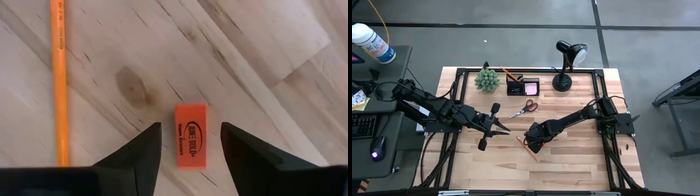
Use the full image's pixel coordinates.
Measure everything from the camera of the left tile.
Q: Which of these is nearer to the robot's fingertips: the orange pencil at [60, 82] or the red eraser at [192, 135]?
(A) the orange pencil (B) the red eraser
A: B
